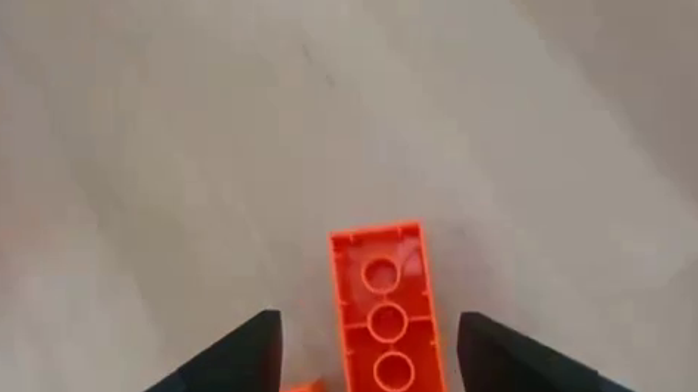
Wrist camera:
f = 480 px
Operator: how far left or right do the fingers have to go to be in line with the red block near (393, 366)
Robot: Something like 1.1 cm right.
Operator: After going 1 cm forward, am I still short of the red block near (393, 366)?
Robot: yes
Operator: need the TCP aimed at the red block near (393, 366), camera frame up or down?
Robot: Head down to aim at the red block near (393, 366).
